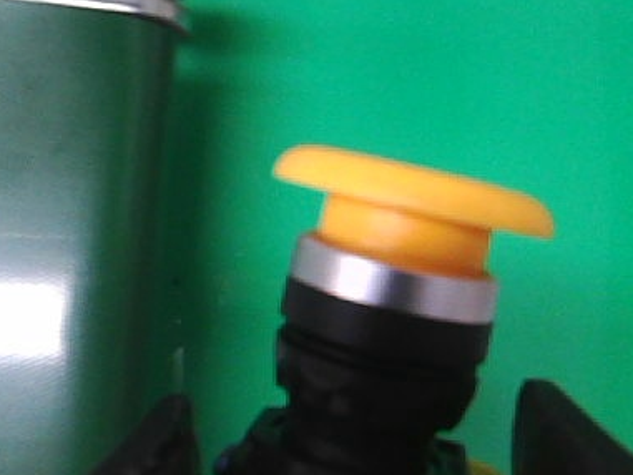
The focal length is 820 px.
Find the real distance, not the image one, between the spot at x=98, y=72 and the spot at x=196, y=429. 11.0 centimeters
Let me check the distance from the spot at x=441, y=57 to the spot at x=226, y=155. 8.0 centimeters
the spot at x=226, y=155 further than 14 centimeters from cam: yes
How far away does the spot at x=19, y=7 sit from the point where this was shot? 18.8 centimeters
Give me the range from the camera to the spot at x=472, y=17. 27.9 centimeters
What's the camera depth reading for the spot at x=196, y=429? 10.6 centimeters
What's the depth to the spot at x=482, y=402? 26.1 centimeters
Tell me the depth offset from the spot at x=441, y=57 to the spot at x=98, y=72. -8.6 centimeters
